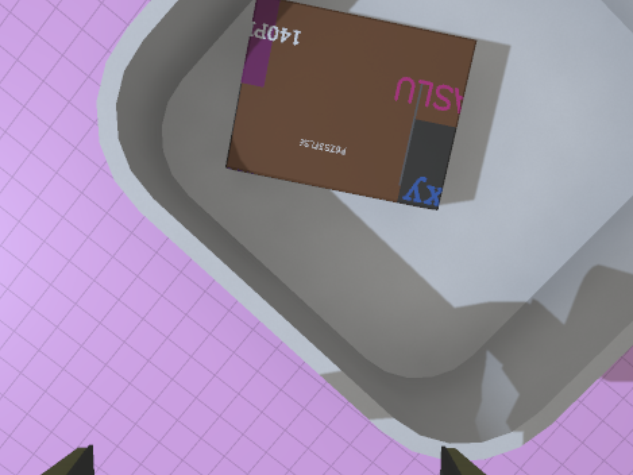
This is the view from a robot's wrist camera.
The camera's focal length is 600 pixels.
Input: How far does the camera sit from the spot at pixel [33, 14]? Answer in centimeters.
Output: It's about 22.7 centimeters away.
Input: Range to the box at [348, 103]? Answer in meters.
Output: It's roughly 0.207 meters from the lens.
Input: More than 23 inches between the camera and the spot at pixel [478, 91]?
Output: nope
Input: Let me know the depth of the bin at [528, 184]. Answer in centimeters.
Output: I'd say 23.9 centimeters.
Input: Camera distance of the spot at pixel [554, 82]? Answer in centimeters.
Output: Somewhere near 23.6 centimeters.
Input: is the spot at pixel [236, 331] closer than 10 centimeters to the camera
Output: nope
